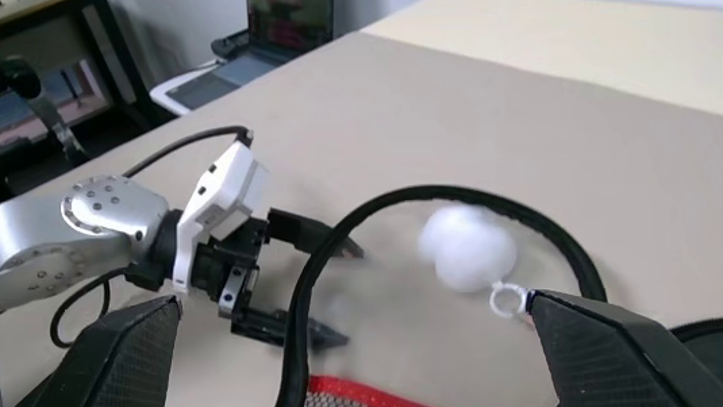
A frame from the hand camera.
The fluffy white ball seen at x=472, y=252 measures 59 mm across.
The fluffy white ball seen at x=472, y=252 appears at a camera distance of 334 mm.
